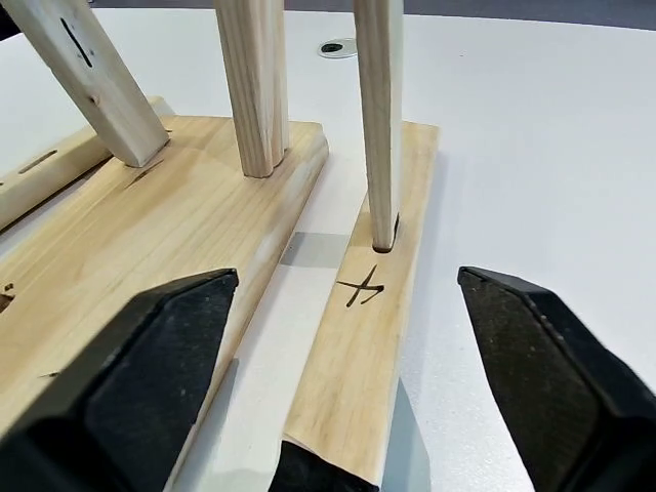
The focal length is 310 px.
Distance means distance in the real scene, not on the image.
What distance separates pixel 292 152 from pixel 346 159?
0.045 meters

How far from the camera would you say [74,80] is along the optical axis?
0.174 m

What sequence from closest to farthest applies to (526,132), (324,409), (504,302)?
(504,302)
(324,409)
(526,132)

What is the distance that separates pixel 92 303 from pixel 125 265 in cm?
2.3

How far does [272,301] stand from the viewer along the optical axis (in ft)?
0.547

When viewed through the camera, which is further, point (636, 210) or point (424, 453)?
point (636, 210)

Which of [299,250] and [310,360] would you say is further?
[299,250]

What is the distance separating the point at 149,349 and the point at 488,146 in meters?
0.245

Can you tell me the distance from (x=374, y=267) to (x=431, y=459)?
0.079 metres

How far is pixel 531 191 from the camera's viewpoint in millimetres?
198

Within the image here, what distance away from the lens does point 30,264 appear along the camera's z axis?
169mm

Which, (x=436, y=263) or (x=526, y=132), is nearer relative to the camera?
(x=436, y=263)

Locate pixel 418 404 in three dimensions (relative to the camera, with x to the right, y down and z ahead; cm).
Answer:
(3.2, 5.9, 12.8)

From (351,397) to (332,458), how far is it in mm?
20

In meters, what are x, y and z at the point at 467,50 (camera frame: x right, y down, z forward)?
(0.133, -0.220, 0.327)

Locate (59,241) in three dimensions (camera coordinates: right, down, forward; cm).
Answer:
(-16.1, -1.1, 17.8)

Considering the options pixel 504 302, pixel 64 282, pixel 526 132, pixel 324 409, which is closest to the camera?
pixel 504 302

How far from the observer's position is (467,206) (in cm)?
19.5

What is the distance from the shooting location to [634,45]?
0.994 ft

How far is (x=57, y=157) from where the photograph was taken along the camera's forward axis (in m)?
0.238

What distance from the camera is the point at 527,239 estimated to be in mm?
176

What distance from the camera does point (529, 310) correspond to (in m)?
0.066

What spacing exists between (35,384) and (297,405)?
112 millimetres
